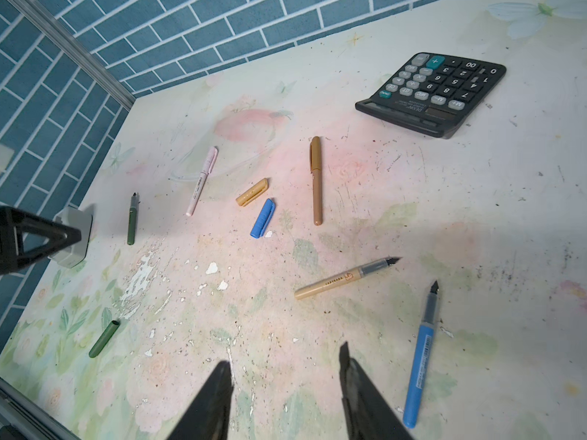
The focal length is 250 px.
Query: In terms of distance to the camera, which is greater: the spot at column 462, row 334 or the green cap located at column 103, row 339?
Result: the green cap located at column 103, row 339
Query: Estimate depth: the floral table located at column 496, row 228.
Result: about 10.1 inches
Query: the spot at column 520, row 65 vs the spot at column 358, row 279, which is further away
Result: the spot at column 520, row 65
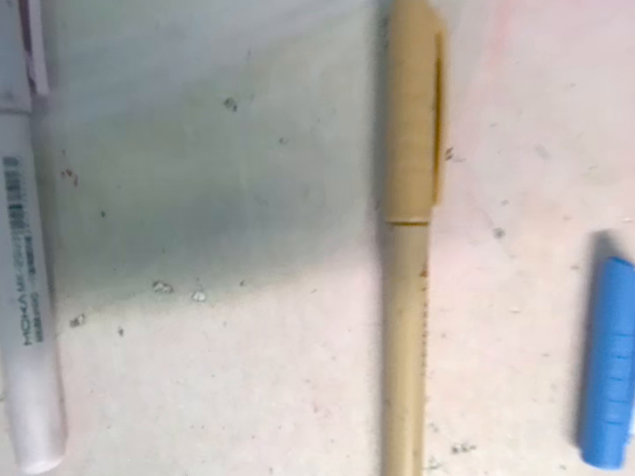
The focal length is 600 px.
Query: Estimate depth: the tan pen located at column 411, row 266.
Result: about 6.4 inches
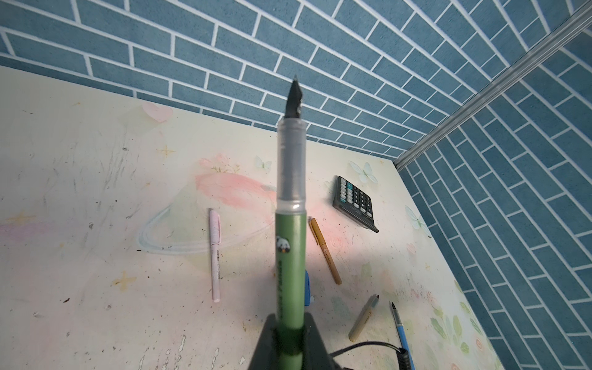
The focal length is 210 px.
Query: Estimate depth: the blue pen located at column 398, row 323.
Result: about 17.4 inches
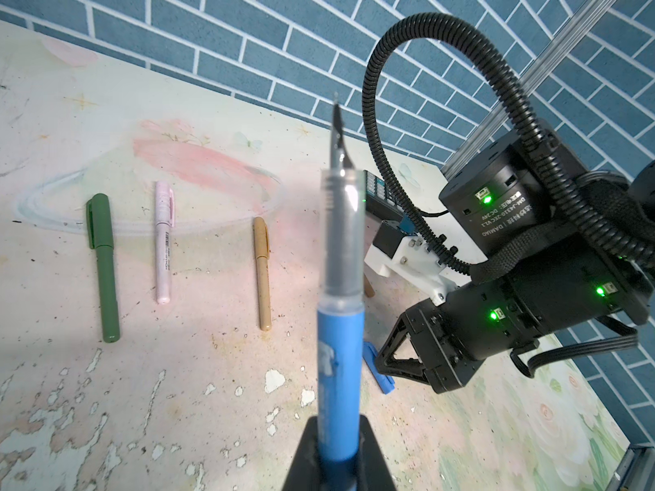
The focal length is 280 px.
Query: Estimate depth: the spot at column 569, row 453.
Result: about 14.6 inches
